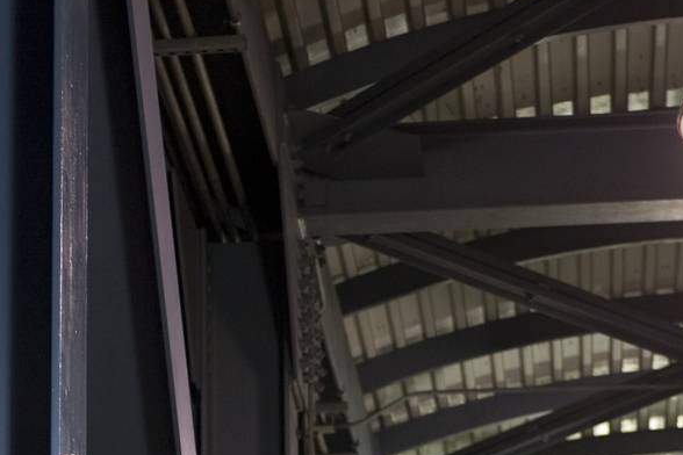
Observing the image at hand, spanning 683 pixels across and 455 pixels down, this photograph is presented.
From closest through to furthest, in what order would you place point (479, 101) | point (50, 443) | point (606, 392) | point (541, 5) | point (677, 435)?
point (50, 443) < point (541, 5) < point (479, 101) < point (606, 392) < point (677, 435)

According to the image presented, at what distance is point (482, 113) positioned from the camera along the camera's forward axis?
22.6 meters

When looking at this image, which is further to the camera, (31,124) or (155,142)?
(155,142)

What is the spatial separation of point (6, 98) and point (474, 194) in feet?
39.7

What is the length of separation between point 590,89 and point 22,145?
14.5 meters

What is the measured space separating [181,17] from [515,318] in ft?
41.0

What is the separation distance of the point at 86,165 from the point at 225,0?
7196 millimetres

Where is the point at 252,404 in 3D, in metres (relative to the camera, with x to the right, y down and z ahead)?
(-0.44, 0.87, 19.93)

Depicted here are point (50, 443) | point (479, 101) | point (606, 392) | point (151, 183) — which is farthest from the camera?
point (606, 392)

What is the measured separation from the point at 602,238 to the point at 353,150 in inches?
184

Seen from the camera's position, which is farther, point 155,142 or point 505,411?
point 505,411

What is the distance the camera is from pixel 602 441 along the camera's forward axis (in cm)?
3327

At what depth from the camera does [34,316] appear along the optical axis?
7.58 metres

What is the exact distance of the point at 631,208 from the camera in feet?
65.3

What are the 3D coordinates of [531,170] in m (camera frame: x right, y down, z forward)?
(0.93, -0.28, 20.02)

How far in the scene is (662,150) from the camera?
19.9 metres

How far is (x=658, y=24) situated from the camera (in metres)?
20.6

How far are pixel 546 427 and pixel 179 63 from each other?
11.3m

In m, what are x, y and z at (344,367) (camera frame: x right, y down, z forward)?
(0.02, 0.90, 26.18)

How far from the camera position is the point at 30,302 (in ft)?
24.9

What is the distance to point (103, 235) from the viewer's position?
32.3ft

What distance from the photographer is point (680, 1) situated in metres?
19.4

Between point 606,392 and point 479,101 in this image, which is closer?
point 479,101
